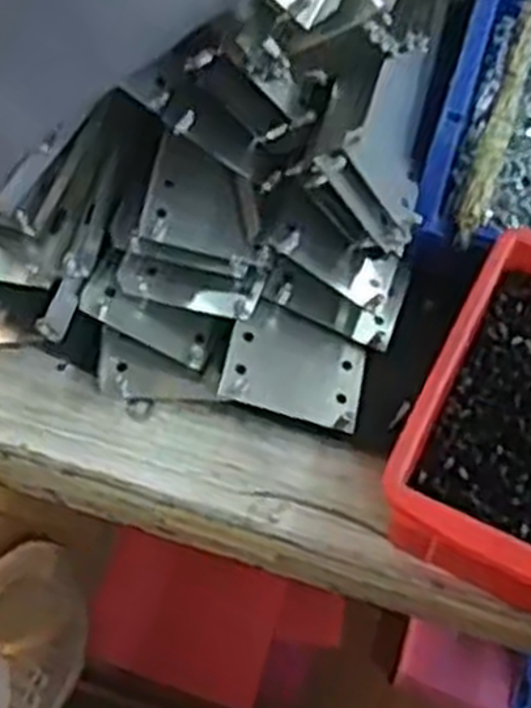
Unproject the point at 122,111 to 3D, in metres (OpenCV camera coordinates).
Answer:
(-0.065, -0.110, 0.453)

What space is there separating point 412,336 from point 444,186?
7.2 centimetres

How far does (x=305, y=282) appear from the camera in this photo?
18.69 inches

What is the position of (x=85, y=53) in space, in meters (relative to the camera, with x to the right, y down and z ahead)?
(-0.047, -0.079, 0.259)

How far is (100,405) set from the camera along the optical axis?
45.6cm

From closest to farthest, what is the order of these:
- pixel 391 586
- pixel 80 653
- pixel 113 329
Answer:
pixel 391 586 < pixel 113 329 < pixel 80 653

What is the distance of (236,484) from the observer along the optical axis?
440 mm

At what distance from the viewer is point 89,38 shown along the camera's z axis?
0.845ft

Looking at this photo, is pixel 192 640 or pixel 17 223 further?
pixel 192 640

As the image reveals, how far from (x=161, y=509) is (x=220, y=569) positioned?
1.105ft

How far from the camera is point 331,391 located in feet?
1.511

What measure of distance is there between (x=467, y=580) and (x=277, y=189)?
0.179 metres

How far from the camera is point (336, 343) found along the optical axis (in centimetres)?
47.3

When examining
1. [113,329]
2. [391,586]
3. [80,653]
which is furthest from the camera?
[80,653]

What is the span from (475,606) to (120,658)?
0.405m

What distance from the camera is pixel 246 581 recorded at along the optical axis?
77.0cm

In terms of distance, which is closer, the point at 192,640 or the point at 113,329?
the point at 113,329

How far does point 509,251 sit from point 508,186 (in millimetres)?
61

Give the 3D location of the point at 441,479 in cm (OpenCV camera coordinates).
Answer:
(6.8, 4.8, 41.5)

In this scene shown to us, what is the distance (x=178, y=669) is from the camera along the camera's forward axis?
75.4 cm

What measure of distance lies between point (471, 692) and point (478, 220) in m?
0.407

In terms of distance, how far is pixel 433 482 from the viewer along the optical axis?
0.415 meters

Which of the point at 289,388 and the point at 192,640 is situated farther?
the point at 192,640
